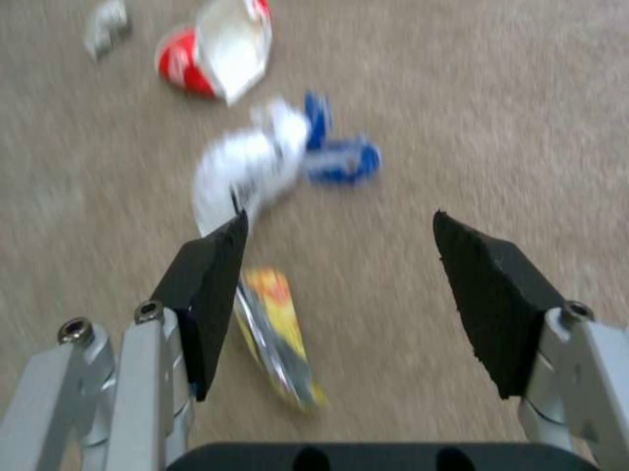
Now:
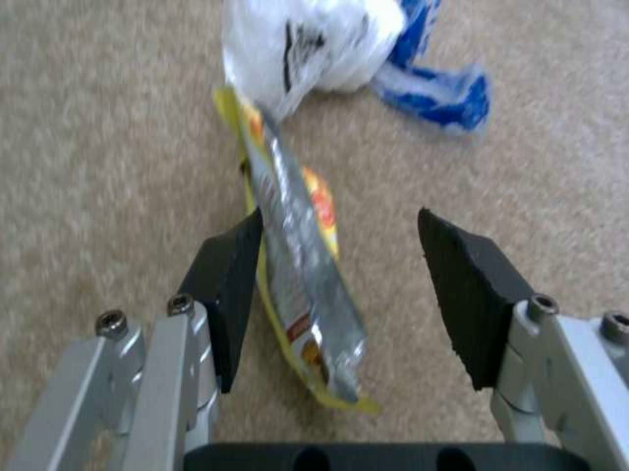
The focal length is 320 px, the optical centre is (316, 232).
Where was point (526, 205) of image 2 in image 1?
[423, 209]
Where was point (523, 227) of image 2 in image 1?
[422, 227]
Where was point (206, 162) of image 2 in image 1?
hidden
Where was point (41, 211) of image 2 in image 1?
hidden
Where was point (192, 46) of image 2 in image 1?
[177, 215]
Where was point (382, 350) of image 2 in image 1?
[336, 362]
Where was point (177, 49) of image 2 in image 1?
[168, 223]
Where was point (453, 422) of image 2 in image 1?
[385, 385]
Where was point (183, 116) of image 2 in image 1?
hidden
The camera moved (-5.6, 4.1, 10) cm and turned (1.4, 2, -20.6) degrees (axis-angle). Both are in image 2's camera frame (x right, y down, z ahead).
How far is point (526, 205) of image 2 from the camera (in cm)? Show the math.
Match in image 1: (423, 209)
Lens distortion: small, but non-square pixels can throw off triangulation
Depth ≈ 22.8 cm
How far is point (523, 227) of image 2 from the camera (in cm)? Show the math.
Match in image 1: (422, 227)
Lens distortion: small
Corrected for the turn = (422, 227) rotated by (-1.4, -2, 20.6) degrees = (404, 270)
Shift in x = 404 − 523 = -119 px
Pixels from centre = 404 − 316 = 88 px
Depth = (focal length × move right − pixels from centre × move ahead) / shift = (320 × (-5.6) − 88 × 10) / (-119) = (-1792 − 880) / (-119) = -2672 / (-119) = 22.5 cm
